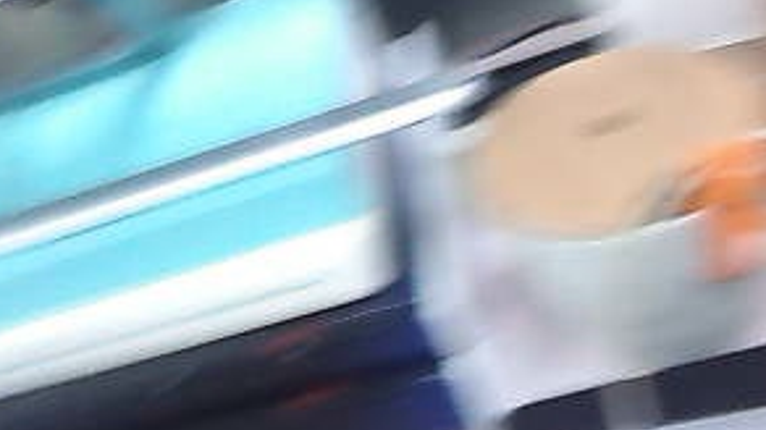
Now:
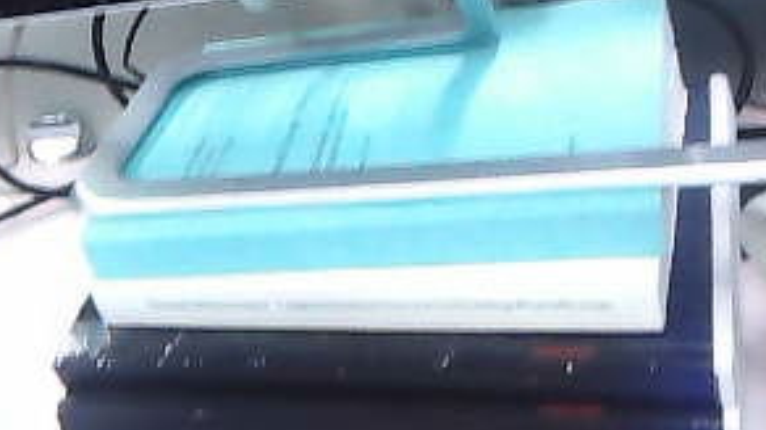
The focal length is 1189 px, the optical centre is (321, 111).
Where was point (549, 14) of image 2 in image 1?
[224, 11]
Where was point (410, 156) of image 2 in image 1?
[98, 179]
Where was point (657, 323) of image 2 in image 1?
[374, 285]
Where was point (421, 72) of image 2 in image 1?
[103, 94]
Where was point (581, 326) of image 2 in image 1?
[301, 309]
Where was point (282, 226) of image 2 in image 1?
out of view
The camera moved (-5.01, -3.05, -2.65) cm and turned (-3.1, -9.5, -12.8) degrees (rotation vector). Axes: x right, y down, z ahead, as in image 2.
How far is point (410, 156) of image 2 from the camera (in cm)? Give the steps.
In image 1: (98, 179)
Lens distortion: small
With the camera's turn undone = (98, 179) rotated by (3.1, 9.5, 12.8) degrees = (294, 86)
Parallax in x = 294 − 410 = -116 px
Pixels from centre = 294 − 321 = -27 px
Depth = (focal length × move right − pixels from centre × move ahead) ÷ parallax = (1189 × (-5.01) − (-27) × (-2.65)) ÷ (-116) = (-5956.89 − 71.55) ÷ (-116) = -6028.44 ÷ (-116) = 52.0 cm
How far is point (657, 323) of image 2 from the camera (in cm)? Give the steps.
In image 1: (374, 285)
Lens distortion: small
With the camera's turn undone = (374, 285) rotated by (3.1, 9.5, 12.8) degrees = (539, 252)
Parallax in x = 539 − 657 = -118 px
Pixels from centre = 539 − 321 = 218 px
Depth = (focal length × move right − pixels from centre × move ahead) ÷ parallax = (1189 × (-5.01) − 218 × (-2.65)) ÷ (-118) = (-5956.89 − (-577.7)) ÷ (-118) = -5379.19 ÷ (-118) = 45.6 cm
